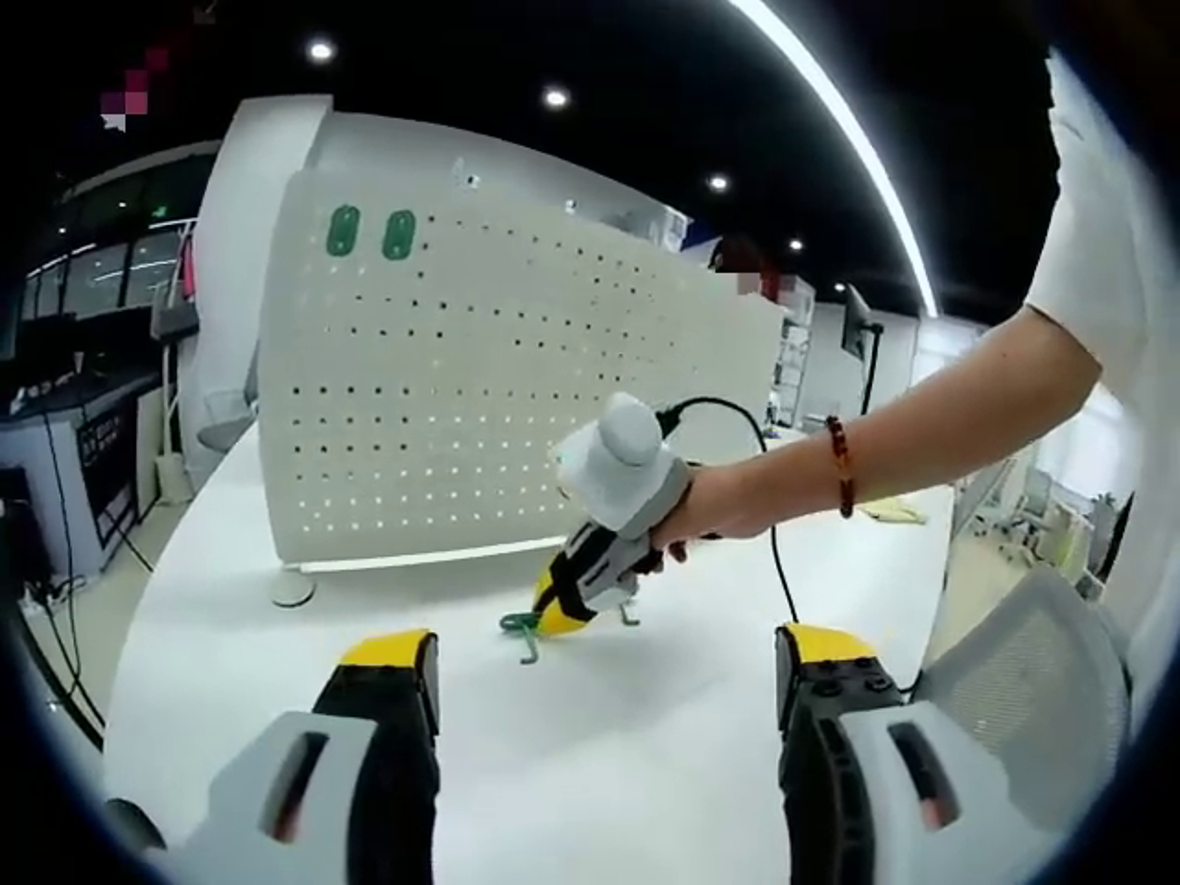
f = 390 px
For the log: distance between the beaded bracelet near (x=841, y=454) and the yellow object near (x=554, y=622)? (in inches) 9.3 in.
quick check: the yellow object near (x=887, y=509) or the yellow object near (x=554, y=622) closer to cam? The yellow object near (x=554, y=622).
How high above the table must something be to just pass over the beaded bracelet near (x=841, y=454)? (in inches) 8.5 in.
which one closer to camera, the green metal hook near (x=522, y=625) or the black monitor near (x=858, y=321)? The green metal hook.
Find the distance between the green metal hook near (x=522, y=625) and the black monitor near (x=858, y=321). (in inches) 92.2 in.
